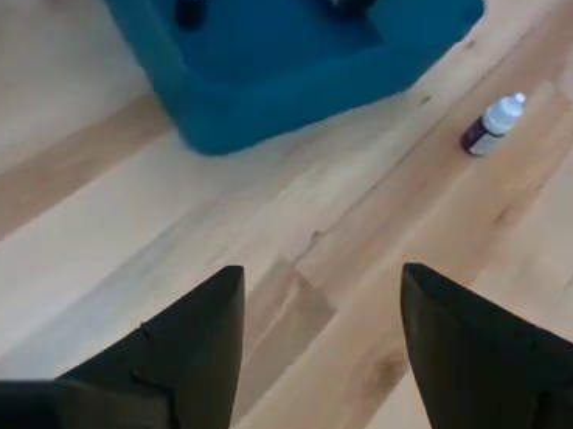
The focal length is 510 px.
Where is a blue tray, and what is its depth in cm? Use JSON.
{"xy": [272, 81], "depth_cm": 22.6}
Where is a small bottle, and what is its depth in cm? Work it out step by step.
Pixel: (489, 128)
Endpoints: (466, 151), (522, 95)
Apparent span = sqrt((522 - 466)**2 + (151 - 95)**2) = 79 px
Real span ~ 4.8 cm
Depth = focal length * real span / apparent span = 510 * 4.8 / 79 = 31.0 cm
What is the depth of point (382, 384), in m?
0.241
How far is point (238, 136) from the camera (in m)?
0.259
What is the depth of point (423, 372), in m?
0.092
